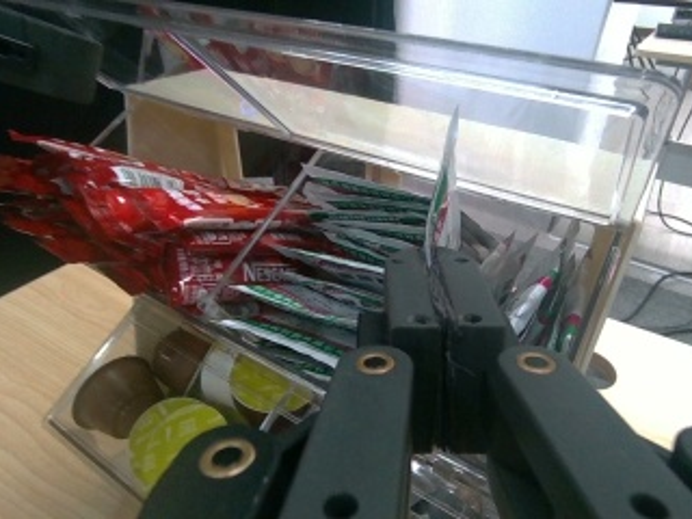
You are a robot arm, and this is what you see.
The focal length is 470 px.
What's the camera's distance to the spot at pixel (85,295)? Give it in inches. 20.5 in
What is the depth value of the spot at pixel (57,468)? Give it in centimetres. 35.6 cm
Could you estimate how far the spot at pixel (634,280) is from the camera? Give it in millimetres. 1581 mm
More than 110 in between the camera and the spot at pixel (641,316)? no
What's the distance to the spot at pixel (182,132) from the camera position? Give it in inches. 12.0 in
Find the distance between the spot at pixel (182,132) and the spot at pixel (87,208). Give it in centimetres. 12.5 cm
